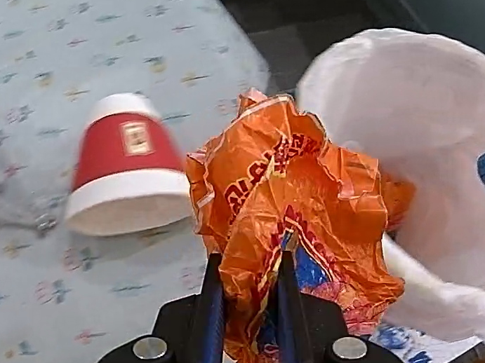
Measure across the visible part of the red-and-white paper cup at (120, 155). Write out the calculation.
True size ≈ 9.4 cm
Edges: (112, 94), (131, 232)
Apparent size = sqrt((131 - 112)^2 + (232 - 94)^2) = 139 px
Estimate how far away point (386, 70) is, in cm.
37.3
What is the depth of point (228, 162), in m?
0.112
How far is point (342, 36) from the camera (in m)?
1.020
